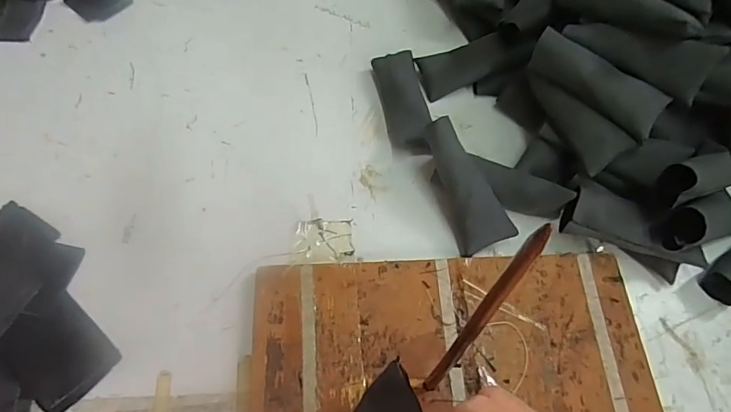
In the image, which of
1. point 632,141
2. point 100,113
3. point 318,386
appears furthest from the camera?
point 100,113

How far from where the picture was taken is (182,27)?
0.475m

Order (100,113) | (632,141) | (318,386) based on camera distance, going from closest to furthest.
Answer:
(318,386) → (632,141) → (100,113)

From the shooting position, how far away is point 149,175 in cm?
39.9

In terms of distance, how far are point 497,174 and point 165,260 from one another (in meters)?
0.267

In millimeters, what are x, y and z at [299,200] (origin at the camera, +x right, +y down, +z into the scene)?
(-55, -5, 389)

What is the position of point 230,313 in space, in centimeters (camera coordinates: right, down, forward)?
(-9.8, 7.9, 34.4)

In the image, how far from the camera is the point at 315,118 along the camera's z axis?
0.429 m

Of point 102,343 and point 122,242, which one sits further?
point 122,242

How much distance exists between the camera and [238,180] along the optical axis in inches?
15.62

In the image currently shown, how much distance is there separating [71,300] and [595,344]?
37.8cm

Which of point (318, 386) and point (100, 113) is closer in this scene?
point (318, 386)

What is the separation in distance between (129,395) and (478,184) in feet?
0.952

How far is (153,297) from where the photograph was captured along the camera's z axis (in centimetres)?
35.0

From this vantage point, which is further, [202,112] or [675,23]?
[202,112]

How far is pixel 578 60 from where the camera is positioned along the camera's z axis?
356mm

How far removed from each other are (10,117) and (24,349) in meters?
0.223

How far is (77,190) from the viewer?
1.276 feet

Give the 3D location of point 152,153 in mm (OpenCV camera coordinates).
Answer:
(-185, -45, 408)

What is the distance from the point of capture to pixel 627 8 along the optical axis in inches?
13.49

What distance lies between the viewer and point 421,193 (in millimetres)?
393

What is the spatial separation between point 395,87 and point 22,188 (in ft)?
1.064

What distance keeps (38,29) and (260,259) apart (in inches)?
13.66
